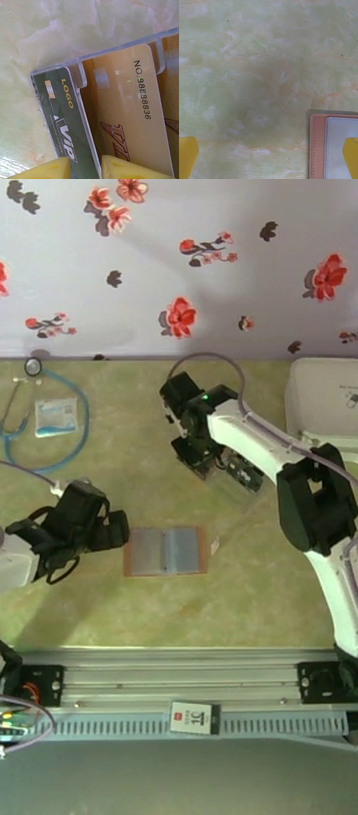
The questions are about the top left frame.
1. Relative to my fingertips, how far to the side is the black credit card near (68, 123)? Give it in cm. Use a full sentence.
The lateral offset of the black credit card near (68, 123) from the gripper fingertips is 1.0 cm left.
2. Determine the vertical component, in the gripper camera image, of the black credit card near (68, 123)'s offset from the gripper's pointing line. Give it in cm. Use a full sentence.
The TCP, moving up or down in the tool frame to center on the black credit card near (68, 123), needs to go 1.9 cm up.
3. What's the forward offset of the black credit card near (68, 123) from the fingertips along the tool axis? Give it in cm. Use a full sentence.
The forward offset of the black credit card near (68, 123) from the gripper's fingertips along the gripper's axis is 1.2 cm.
